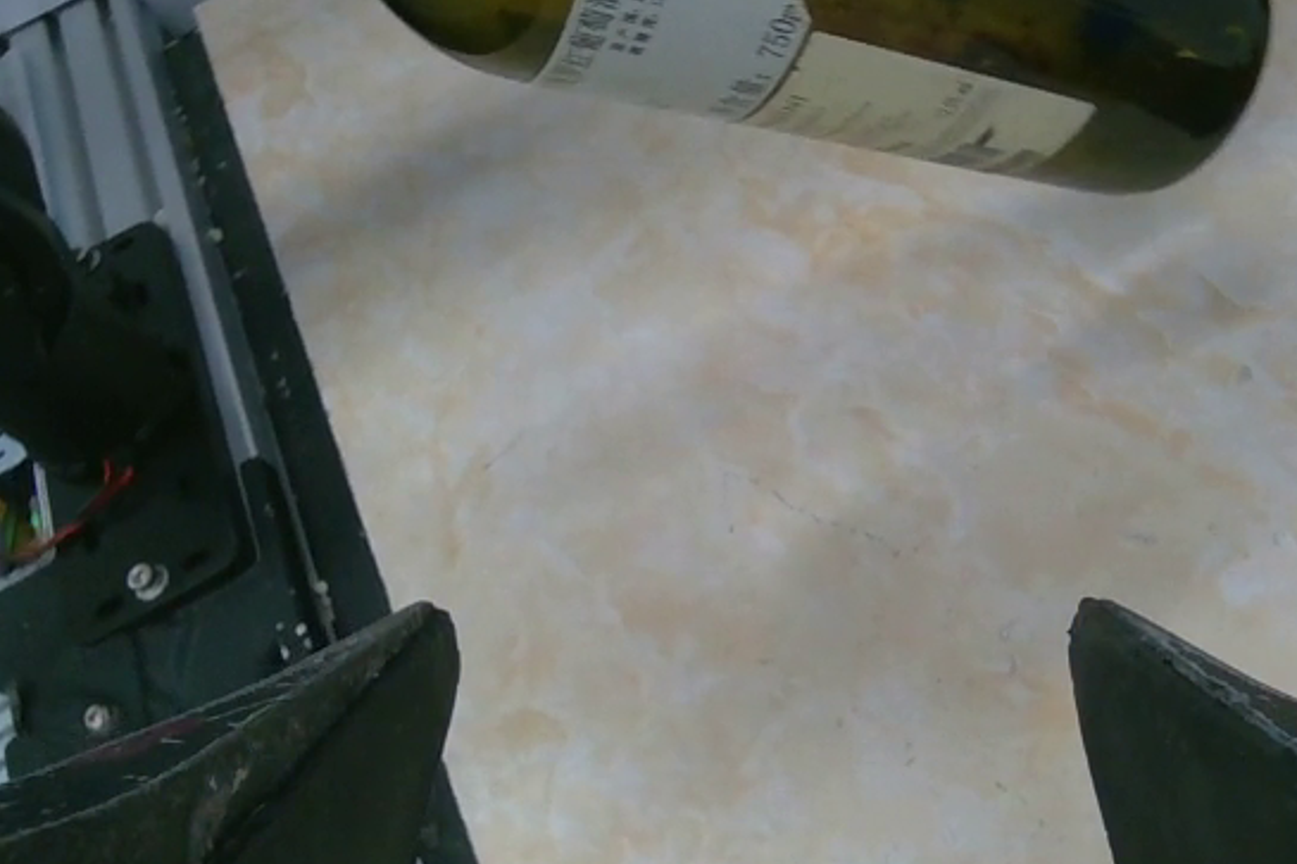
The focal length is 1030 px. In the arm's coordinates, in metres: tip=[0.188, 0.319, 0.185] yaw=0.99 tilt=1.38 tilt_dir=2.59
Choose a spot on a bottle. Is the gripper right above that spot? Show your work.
Bottle: at (1024, 41)
Where the gripper would land: (874, 843)
Error right in the picture ≈ 0.053 m
Error up in the picture ≈ 0.132 m
Picture right, in the arm's axes = (cos(yaw), sin(yaw)) = (cos(0.99), sin(0.99)) = (0.549, 0.836)
Picture up, in the arm's axes = (-sin(yaw), cos(yaw)) = (-0.836, 0.549)
Move = error right × picture right + error up × picture up = 0.053 × (0.549, 0.836) + 0.132 × (-0.836, 0.549) = (-0.081, 0.117) m
New position = tip + move = (0.188, 0.319) + (-0.081, 0.117) = (0.107, 0.436) m
Distance to move = √((-0.081)² + 0.117²) = 0.142 m
Lined up (within 0.02 m)? 0.142 ≥ 0.02, so no
